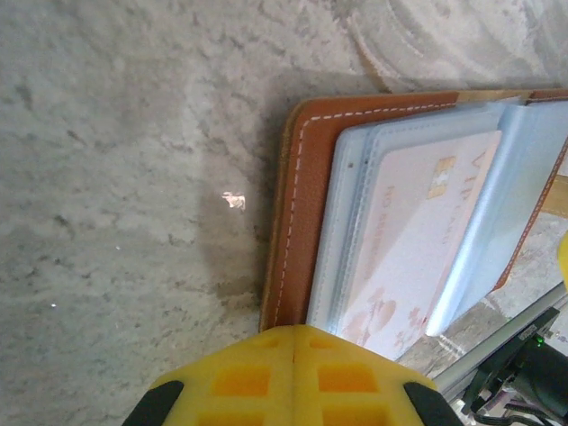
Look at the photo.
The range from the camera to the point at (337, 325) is 0.095 m.
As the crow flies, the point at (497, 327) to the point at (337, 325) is 0.264 m.
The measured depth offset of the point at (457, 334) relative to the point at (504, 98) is 0.114 m.
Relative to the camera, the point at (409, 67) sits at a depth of 0.082 m.
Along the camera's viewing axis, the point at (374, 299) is 0.101 m out.
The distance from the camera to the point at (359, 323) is 0.102 m.
